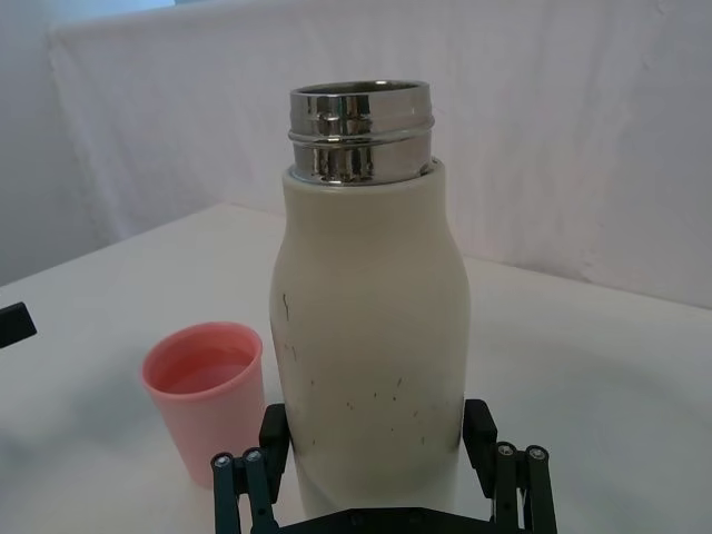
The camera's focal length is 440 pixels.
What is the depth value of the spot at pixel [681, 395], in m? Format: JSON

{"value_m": 0.315}

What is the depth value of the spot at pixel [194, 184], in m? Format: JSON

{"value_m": 0.749}

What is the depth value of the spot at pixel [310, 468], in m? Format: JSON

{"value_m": 0.157}

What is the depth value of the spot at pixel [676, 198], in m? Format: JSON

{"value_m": 0.378}

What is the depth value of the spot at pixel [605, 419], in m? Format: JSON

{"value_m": 0.299}

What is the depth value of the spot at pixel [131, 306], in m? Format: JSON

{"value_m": 0.476}

